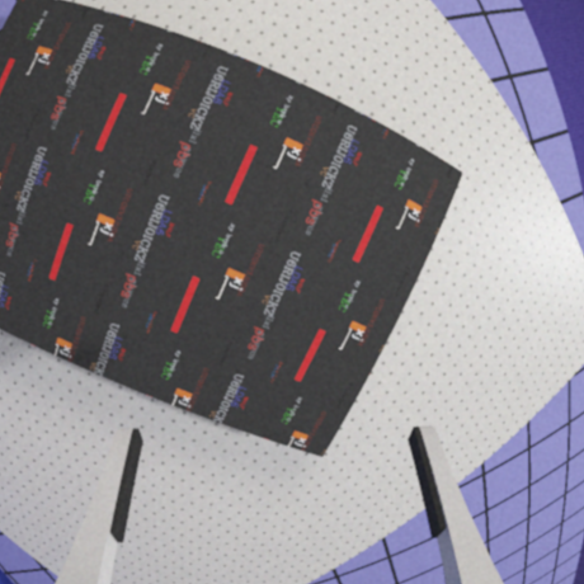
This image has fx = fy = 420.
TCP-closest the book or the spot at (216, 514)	the book
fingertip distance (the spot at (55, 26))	193 mm
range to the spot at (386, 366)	229 mm
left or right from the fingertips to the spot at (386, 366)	right
